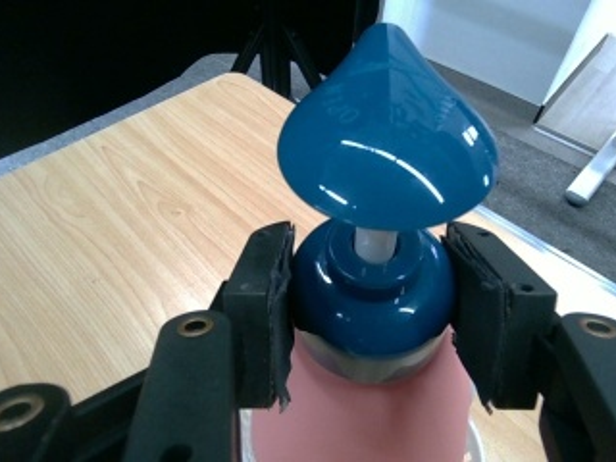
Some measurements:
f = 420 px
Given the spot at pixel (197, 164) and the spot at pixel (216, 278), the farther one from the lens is the spot at pixel (197, 164).
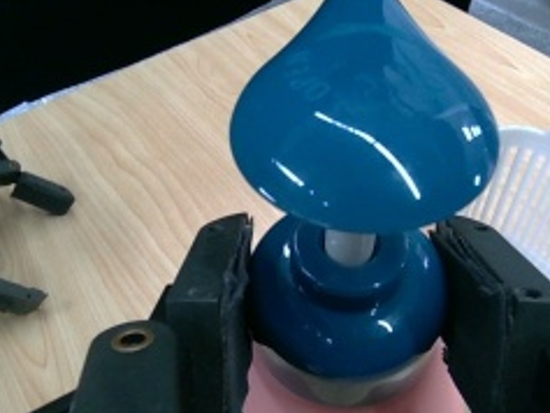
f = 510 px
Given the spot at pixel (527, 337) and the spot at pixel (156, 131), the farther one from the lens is the spot at pixel (156, 131).
